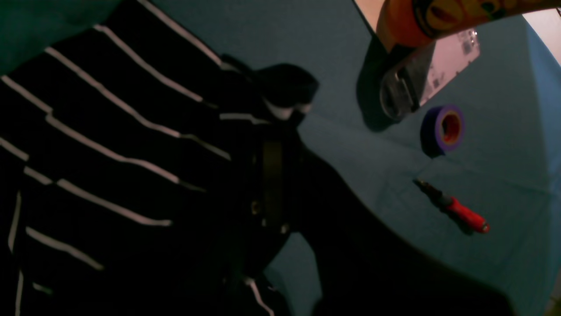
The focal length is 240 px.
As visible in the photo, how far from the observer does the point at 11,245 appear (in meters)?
0.123

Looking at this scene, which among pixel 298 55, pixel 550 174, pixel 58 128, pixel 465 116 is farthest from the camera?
pixel 550 174

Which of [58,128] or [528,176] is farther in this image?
[528,176]

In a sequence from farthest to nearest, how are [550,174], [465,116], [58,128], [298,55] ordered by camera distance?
1. [550,174]
2. [465,116]
3. [298,55]
4. [58,128]

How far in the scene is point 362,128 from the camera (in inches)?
8.96

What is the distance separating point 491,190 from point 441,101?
0.180m

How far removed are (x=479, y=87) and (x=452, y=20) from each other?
0.581 ft

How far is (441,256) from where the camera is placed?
0.302 meters

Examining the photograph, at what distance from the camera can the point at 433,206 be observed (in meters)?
0.286

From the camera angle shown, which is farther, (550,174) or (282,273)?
(550,174)

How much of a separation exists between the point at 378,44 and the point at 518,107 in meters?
0.301

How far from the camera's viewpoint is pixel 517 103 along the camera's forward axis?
1.173 ft

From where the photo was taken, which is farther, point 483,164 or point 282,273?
point 483,164

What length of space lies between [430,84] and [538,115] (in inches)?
12.67

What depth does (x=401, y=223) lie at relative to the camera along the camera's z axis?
263 millimetres

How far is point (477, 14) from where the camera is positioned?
16.8 cm

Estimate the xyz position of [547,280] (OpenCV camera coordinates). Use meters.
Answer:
(0.566, 0.258, 0.496)

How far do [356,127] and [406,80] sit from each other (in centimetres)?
6.7

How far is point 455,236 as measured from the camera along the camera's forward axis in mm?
312

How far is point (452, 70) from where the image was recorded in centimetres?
25.3

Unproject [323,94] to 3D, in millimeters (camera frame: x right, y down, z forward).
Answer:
(37, -55, 207)

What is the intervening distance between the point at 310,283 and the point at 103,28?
241mm

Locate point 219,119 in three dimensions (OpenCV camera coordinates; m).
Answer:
(-0.040, -0.025, 0.154)
